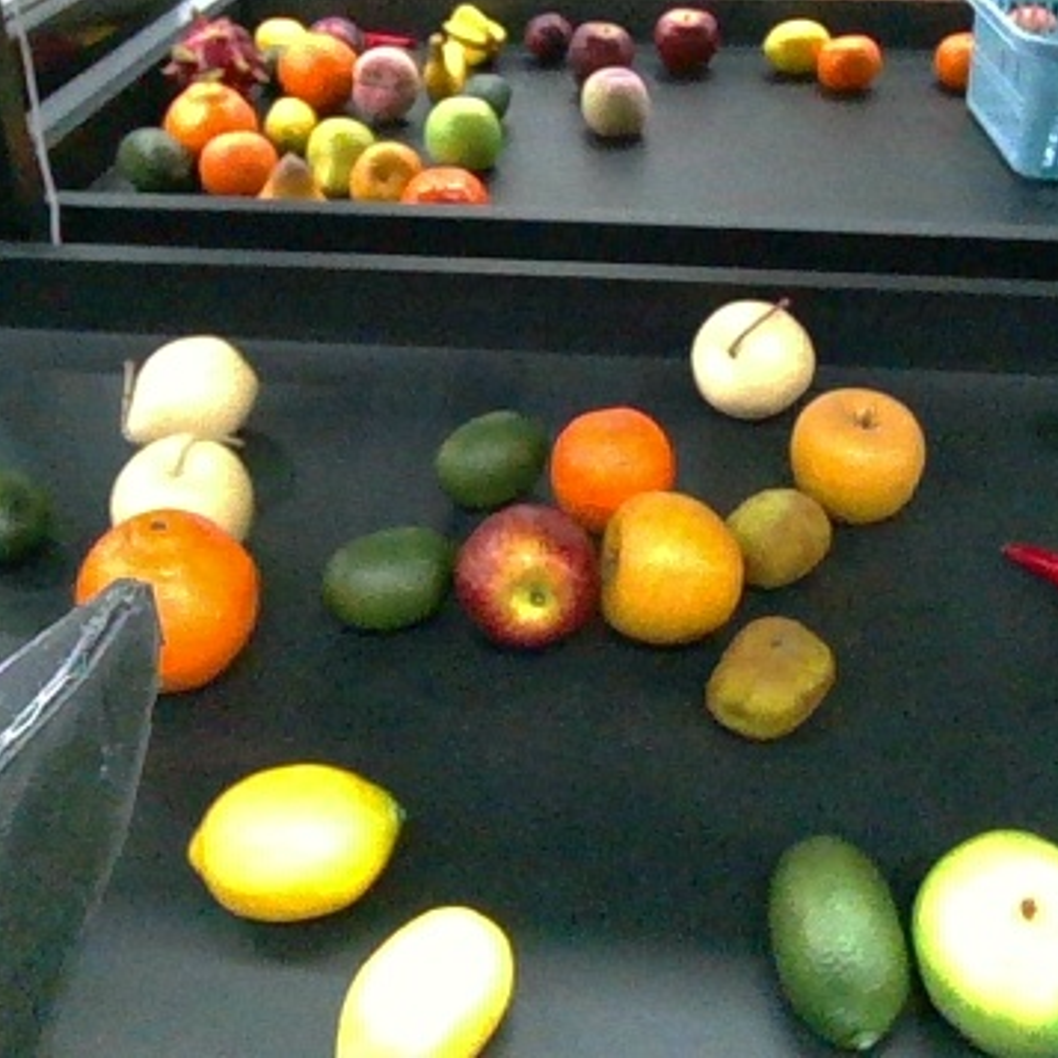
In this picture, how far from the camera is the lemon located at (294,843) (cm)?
52.4

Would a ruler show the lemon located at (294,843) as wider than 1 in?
yes

